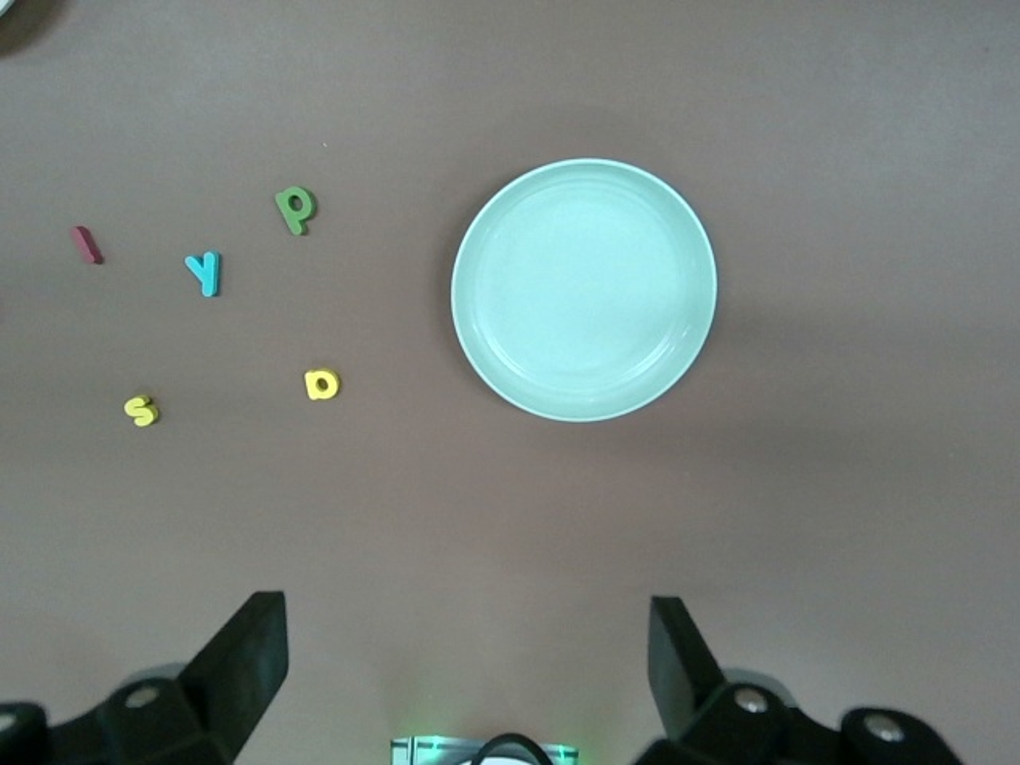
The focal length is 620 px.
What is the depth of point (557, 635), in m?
0.60
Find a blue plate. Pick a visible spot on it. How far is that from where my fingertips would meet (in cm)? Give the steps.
Where the fingertips would meet: pixel (473, 609), depth ≈ 16.4 cm
Blue plate: pixel (582, 294), depth ≈ 47.9 cm
Forward = object depth − fingertip depth = 47.9 − 16.4 = 31.5 cm
Right of the fingertips ≈ 6.4 cm
Down from the fingertips ≈ -13.0 cm
Straight-line distance = √(forward² + right² + down²) = √(31.5² + 6.4² + (-13.0)²) = 34.7 cm
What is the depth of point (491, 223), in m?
0.45
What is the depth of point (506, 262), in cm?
46.9
